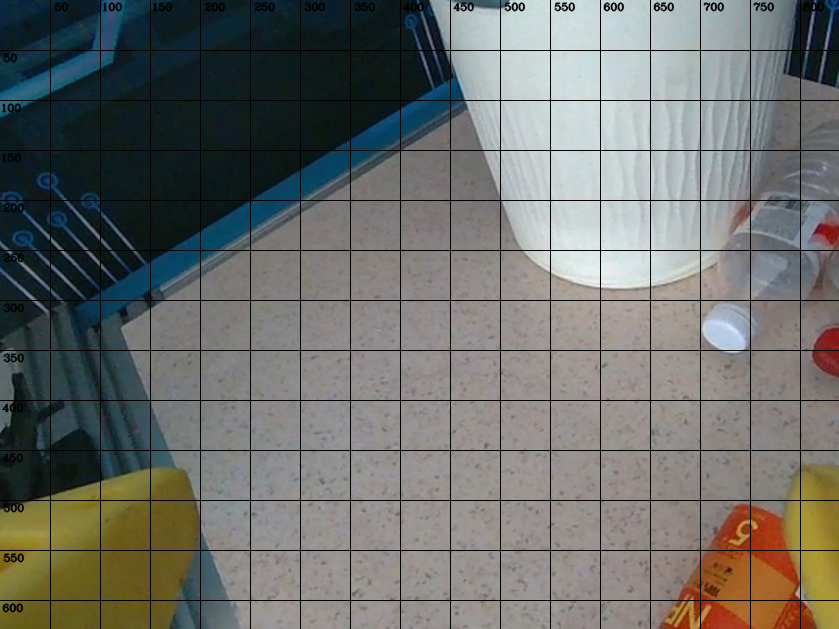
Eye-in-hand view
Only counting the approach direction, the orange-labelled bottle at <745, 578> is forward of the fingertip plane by 12cm.
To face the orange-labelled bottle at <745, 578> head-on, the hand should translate 12cm to the right and 18cm down.
